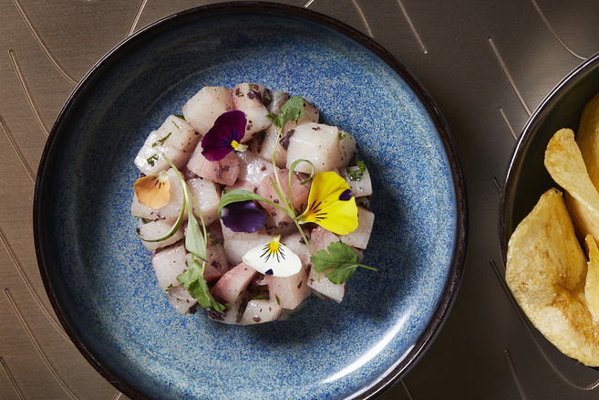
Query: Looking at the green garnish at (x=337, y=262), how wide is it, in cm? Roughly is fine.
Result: 2 cm
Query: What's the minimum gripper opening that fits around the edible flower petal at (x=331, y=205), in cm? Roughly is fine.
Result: 3 cm
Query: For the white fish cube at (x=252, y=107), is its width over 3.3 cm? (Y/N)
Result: N
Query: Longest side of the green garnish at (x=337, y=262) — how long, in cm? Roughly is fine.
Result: 3 cm
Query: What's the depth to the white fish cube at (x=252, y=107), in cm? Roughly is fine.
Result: 31 cm
